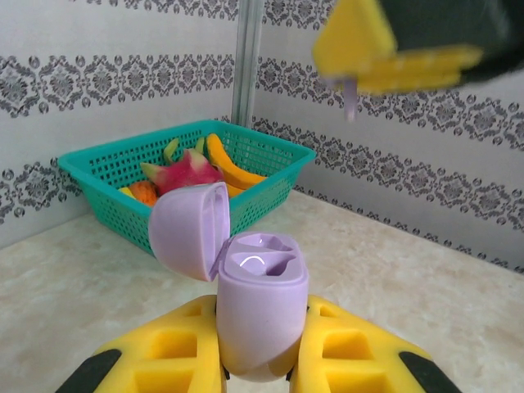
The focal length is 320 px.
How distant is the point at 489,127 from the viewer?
1.731ft

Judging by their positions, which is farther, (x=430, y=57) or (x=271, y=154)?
(x=271, y=154)

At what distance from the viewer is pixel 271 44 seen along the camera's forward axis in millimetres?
684

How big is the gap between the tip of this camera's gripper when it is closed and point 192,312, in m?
0.022

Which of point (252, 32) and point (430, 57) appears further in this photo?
point (252, 32)

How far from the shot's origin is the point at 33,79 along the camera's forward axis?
0.397m

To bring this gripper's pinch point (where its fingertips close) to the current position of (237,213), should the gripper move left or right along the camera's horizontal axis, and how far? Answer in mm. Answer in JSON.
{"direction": "left", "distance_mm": 28}

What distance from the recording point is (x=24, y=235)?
452 mm

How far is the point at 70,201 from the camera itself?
49.4 centimetres

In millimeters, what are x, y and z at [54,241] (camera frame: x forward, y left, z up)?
(452, 288, -61)

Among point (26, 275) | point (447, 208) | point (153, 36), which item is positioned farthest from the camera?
point (447, 208)

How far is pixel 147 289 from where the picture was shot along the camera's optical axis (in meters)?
0.394

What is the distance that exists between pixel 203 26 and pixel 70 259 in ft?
1.515

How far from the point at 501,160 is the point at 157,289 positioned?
57.8cm

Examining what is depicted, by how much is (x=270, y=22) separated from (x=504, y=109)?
1.507 ft

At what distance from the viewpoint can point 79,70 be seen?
44.0 centimetres

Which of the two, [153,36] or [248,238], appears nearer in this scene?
[248,238]

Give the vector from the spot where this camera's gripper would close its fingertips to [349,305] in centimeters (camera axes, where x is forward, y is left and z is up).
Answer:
(31.6, -11.8, -10.1)

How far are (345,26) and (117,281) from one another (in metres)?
0.384

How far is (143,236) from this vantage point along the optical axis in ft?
1.403

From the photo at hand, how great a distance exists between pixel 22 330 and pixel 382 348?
38.8 cm

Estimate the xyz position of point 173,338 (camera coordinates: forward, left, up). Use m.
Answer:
(0.070, 0.018, -0.030)

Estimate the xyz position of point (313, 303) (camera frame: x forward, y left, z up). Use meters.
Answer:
(0.081, -0.015, -0.026)

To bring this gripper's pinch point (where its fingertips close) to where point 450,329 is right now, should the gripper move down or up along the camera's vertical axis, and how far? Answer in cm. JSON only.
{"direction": "down", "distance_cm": 12.5}

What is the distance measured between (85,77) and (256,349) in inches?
19.59

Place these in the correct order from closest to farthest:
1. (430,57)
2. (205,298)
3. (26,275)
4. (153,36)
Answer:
(205,298), (430,57), (26,275), (153,36)

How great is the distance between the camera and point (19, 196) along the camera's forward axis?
0.429m
